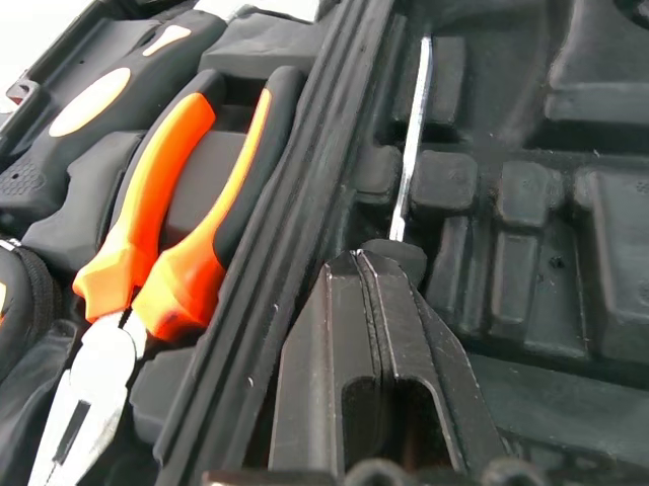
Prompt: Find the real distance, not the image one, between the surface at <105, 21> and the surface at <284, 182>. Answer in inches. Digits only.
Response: 5.7

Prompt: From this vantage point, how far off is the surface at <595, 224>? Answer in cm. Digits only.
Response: 9.5

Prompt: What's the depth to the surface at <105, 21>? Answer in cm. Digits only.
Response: 18.6

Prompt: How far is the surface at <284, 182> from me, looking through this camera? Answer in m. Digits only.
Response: 0.111

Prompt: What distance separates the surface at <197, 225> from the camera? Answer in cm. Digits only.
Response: 11.7

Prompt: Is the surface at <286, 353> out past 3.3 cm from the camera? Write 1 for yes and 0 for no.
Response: 1

